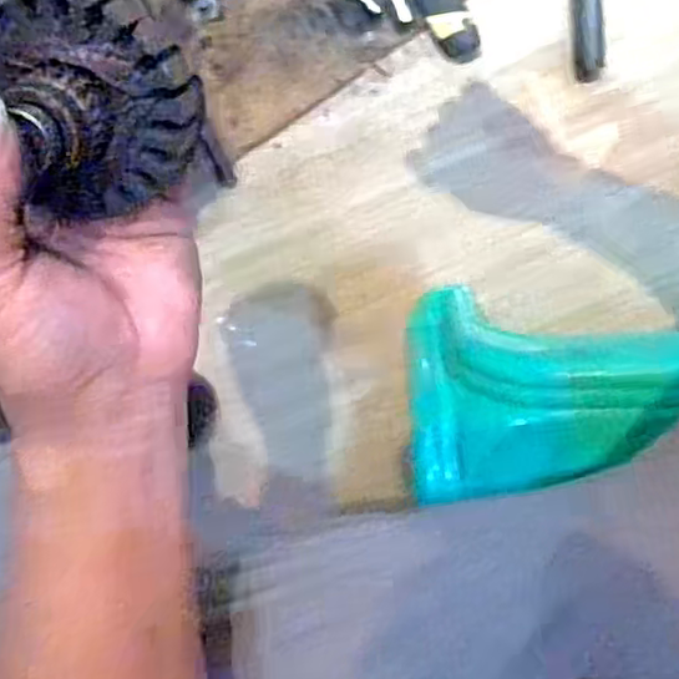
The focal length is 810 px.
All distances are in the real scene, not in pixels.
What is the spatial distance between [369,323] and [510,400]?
24.2 cm

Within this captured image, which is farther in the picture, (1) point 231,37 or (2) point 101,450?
(1) point 231,37

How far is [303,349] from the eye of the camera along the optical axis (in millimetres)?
808

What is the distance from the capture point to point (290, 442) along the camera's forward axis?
2.679ft

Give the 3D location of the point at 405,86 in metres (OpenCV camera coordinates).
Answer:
(0.061, -0.233, 0.720)

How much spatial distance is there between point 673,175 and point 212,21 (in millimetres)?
440

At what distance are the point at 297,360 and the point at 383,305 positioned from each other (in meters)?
0.099

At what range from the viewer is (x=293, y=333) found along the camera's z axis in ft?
2.642

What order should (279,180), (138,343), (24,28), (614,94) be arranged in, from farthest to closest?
1. (279,180)
2. (614,94)
3. (138,343)
4. (24,28)

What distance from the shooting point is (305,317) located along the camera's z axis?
0.802 metres

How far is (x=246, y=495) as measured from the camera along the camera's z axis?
32.38 inches

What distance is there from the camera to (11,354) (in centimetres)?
26.0

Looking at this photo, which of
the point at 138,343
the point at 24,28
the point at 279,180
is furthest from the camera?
the point at 279,180

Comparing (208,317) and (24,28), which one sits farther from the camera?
(208,317)

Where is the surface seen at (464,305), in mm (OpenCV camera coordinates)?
(110, -32, 719)

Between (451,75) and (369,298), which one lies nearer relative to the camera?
(451,75)

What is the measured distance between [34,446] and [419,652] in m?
0.231

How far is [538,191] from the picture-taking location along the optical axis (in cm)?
72.9

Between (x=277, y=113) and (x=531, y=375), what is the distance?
1.138 feet

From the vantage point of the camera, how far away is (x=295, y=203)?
2.536ft

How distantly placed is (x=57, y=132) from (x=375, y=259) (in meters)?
0.548

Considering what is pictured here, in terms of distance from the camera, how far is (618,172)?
69.8 centimetres

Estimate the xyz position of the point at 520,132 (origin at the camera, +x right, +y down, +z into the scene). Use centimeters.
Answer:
(16.5, -18.9, 71.4)
